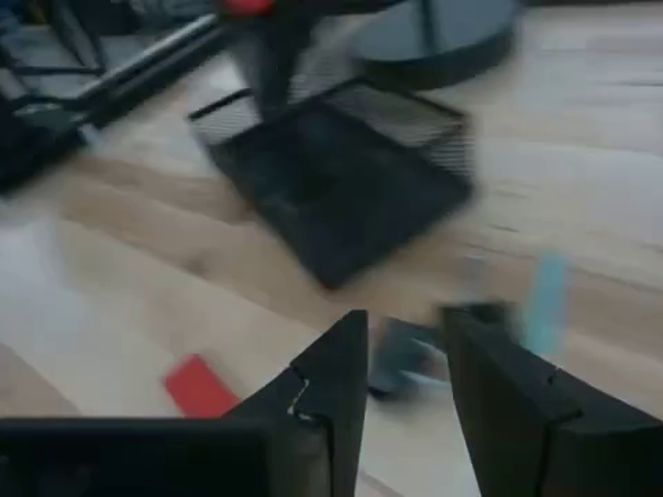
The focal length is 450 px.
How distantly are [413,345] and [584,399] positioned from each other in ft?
0.390

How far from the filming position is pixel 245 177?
31.5 centimetres

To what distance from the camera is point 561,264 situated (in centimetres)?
20.1

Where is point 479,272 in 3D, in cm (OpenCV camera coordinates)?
(7.2, 1.2, 21.2)

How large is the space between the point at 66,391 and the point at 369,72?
31.7 cm

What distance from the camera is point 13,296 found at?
312mm

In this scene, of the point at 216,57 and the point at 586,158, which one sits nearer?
the point at 586,158

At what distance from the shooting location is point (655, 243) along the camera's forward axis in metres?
0.193

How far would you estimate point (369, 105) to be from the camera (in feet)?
1.171

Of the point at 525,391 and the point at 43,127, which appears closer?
the point at 525,391

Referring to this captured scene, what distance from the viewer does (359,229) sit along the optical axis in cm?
25.0

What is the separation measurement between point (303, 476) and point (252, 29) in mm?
281

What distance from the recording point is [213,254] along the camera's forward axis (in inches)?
11.10

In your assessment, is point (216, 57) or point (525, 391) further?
point (216, 57)

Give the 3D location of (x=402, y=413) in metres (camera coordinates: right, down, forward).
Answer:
(0.028, 0.065, 0.173)

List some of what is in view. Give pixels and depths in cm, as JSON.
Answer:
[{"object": "black organizer", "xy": [352, 180], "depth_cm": 29.1}, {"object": "pen", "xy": [547, 298], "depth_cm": 19.0}]

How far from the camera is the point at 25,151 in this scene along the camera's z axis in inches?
17.38

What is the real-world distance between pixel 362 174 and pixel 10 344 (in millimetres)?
233
